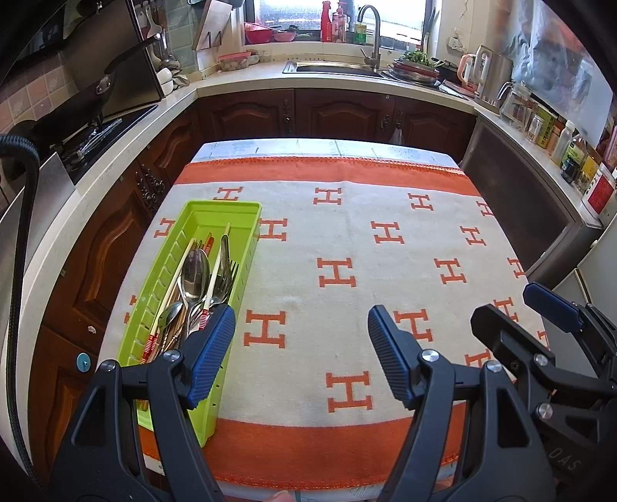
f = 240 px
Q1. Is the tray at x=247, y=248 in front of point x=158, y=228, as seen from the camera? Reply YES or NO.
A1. YES

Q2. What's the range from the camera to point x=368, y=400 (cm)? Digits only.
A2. 20.6

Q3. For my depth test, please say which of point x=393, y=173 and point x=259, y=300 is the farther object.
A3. point x=393, y=173

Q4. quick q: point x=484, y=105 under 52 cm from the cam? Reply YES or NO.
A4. NO

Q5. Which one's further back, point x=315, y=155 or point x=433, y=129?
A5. point x=433, y=129

